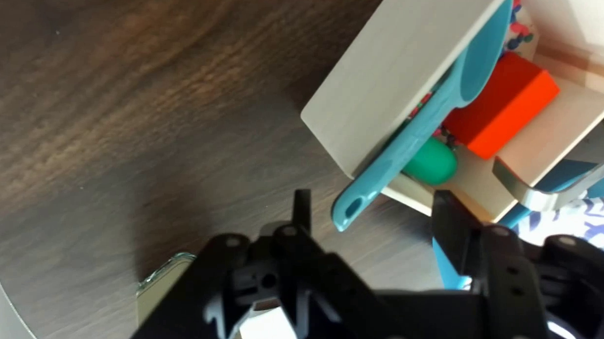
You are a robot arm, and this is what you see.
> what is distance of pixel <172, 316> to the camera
The depth is 8.5 cm.
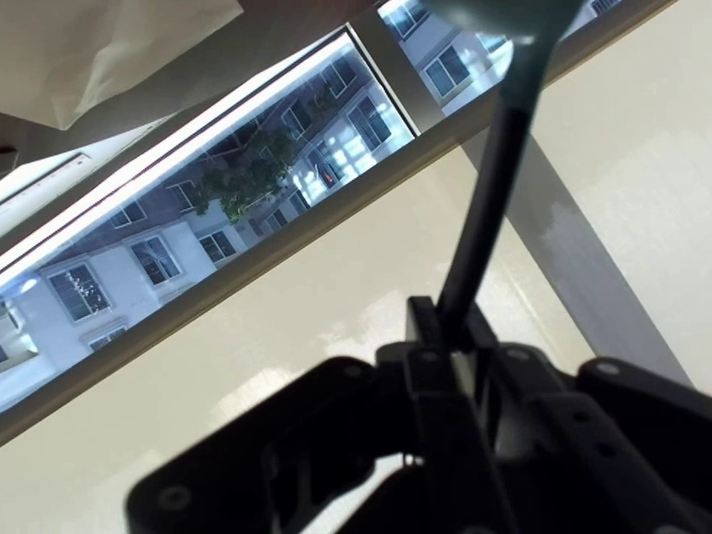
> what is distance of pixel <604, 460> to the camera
The depth is 8.6 cm.
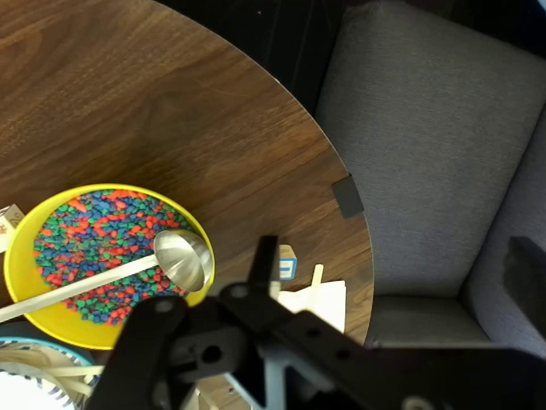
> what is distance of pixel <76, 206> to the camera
The depth is 39.5 cm.
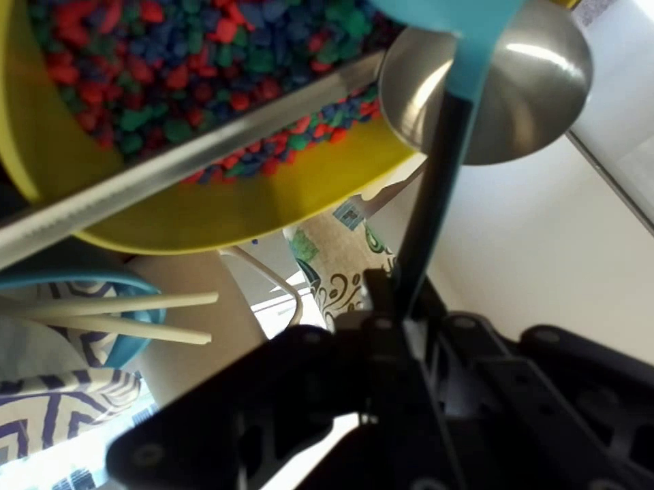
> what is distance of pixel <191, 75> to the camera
The depth is 15.3 cm.
